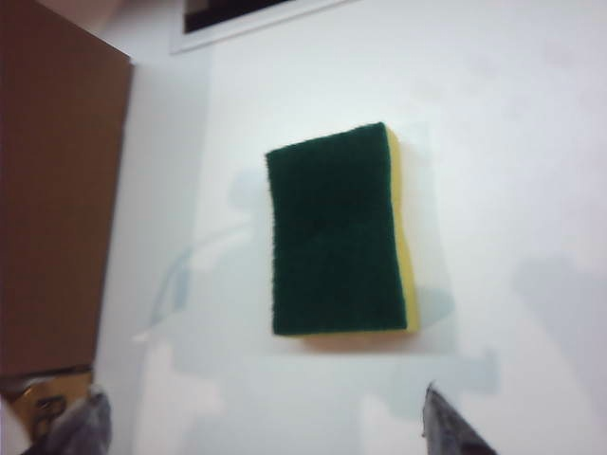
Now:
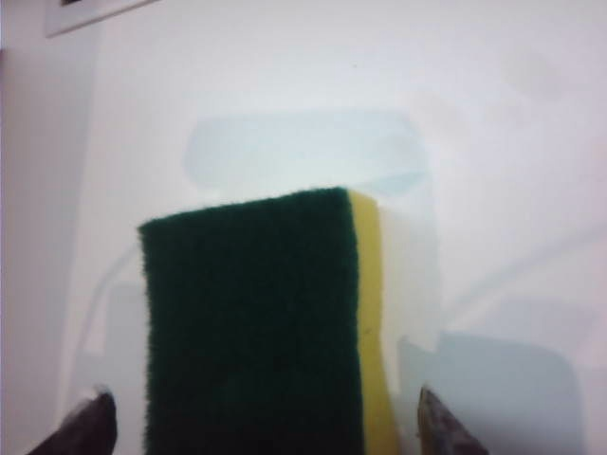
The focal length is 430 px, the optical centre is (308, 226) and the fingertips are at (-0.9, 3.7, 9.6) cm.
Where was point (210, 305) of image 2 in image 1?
[308, 193]
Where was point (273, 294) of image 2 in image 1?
[345, 182]
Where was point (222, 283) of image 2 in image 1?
[315, 180]
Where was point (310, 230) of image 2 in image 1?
[365, 146]
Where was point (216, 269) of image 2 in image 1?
[312, 173]
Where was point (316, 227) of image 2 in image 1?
[368, 143]
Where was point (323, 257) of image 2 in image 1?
[372, 159]
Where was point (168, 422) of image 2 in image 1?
[287, 265]
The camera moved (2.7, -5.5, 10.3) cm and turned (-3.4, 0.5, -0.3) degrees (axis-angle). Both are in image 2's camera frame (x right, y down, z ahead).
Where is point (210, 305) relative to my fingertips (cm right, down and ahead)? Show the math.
In image 1: (308, 193)
Lens distortion: small
With the camera's turn undone = (308, 193) rotated by (3.4, -0.5, 0.3) degrees = (304, 167)
Disparity in y = 167 − 305 = -138 px
Pixels from centre = 167 − 226 = -59 px
Depth = (focal length × move down − pixels from centre × move ahead) ÷ disparity = (430 × (-5.5) − (-59) × 10.3) ÷ (-138) = (-2365 − (-607.7)) ÷ (-138) = -1757.3 ÷ (-138) = 12.7 cm
Right of the camera = (x − centre x) × depth ÷ focal length = (210 − 308) × 12.7 ÷ 430 = -2.9 cm
Down from the camera = (y − centre y) × depth ÷ focal length = (305 − 226) × 12.7 ÷ 430 = 2.3 cm
Offset = (right, down, depth) − fingertips = (-2.9, 2.3, 12.7) − (-0.9, 3.7, 9.6) = (-2.0, -1.4, 3.1) cm
Between the fingers? no
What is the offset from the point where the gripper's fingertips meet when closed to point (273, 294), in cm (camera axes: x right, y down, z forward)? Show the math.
In image 1: (345, 182)
Lens distortion: small
With the camera's turn undone = (345, 182) rotated by (3.4, -0.5, 0.3) degrees = (342, 156)
Disparity in y = 156 − 294 = -138 px
Pixels from centre = 156 − 226 = -70 px
Depth = (focal length × move down − pixels from centre × move ahead) ÷ disparity = (430 × (-5.5) − (-70) × 10.3) ÷ (-138) = (-2365 − (-721)) ÷ (-138) = -1644 ÷ (-138) = 11.9 cm
Right of the camera = (x − centre x) × depth ÷ focal length = (273 − 308) × 11.9 ÷ 430 = -1.0 cm
Down from the camera = (y − centre y) × depth ÷ focal length = (294 − 226) × 11.9 ÷ 430 = 1.9 cm
Offset = (right, down, depth) − fingertips = (-1.0, 1.9, 11.9) − (-0.9, 3.7, 9.6) = (-0.1, -1.8, 2.3) cm
Between the fingers? no
